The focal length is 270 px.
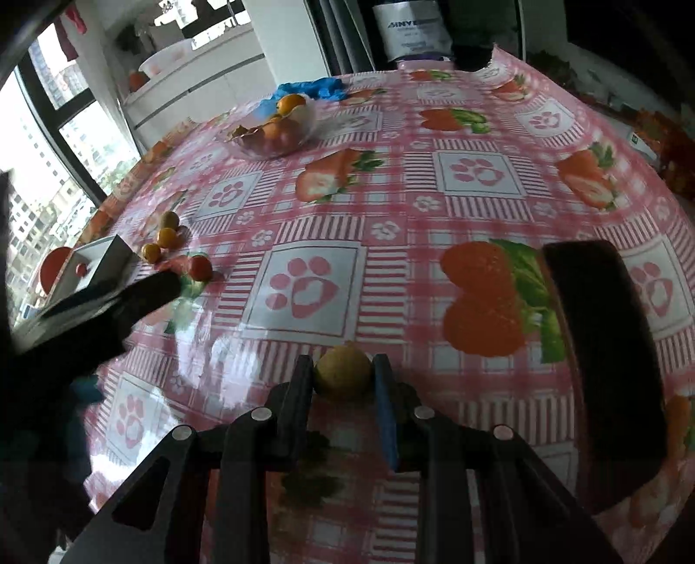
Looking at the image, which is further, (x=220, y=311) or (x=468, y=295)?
(x=220, y=311)

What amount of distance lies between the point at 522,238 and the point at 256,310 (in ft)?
0.601

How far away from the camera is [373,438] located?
0.112 m

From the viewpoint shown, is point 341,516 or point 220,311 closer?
point 341,516

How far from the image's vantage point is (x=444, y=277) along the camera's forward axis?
14.6 centimetres

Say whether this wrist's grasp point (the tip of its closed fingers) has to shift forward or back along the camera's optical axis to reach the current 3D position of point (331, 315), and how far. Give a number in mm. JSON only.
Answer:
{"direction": "forward", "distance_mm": 21}

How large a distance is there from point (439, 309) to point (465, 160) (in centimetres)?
15.5

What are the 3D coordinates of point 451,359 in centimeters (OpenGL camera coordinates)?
(5.5, -3.1, -12.2)

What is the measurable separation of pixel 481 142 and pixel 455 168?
0.066 m

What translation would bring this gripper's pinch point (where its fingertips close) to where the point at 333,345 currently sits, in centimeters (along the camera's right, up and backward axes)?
(-0.5, 1.1, -1.2)

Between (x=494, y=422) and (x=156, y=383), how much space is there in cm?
21.7

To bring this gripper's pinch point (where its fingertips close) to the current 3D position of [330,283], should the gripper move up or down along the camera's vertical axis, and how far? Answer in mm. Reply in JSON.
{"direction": "up", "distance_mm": 44}

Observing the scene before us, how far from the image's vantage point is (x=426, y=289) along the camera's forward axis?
14.5 centimetres

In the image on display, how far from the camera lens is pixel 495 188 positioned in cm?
17.4

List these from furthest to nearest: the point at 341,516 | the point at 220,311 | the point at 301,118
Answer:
the point at 301,118 > the point at 220,311 > the point at 341,516

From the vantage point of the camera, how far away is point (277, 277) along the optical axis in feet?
0.574

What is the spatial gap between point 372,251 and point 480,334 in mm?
84

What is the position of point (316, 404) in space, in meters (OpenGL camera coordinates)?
(-0.012, -0.054, -0.126)

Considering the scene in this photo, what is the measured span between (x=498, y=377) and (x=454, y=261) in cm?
7.3

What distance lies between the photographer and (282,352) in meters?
0.145

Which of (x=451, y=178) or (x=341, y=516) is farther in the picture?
(x=451, y=178)

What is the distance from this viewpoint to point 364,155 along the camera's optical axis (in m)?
0.232

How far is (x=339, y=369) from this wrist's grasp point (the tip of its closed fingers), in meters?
0.025

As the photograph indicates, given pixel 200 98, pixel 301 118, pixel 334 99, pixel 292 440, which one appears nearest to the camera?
pixel 292 440

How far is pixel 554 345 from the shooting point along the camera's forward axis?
4.25 inches

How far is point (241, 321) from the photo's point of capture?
0.541 ft

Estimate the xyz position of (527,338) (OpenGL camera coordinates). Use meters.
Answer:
(0.099, -0.022, -0.115)
